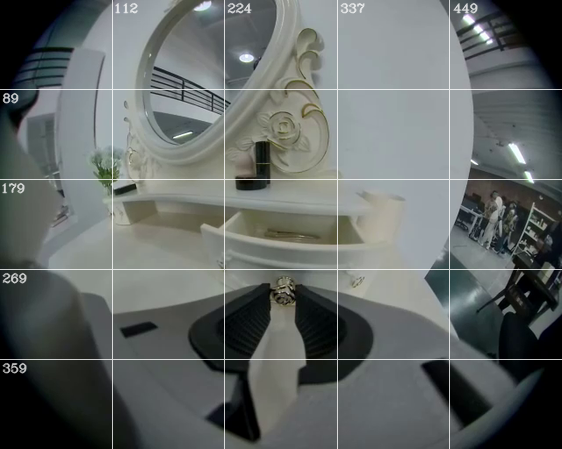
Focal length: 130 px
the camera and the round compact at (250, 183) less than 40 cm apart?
Yes
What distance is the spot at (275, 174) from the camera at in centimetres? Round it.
About 25 cm
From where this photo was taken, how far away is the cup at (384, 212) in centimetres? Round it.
About 17 cm
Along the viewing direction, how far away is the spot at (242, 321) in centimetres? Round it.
About 7 cm
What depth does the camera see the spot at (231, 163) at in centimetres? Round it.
About 26 cm
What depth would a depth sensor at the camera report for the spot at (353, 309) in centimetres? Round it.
About 6 cm
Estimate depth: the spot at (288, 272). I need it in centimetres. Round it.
About 11 cm
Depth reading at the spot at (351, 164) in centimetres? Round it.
About 24 cm
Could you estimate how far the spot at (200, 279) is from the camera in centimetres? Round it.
About 15 cm
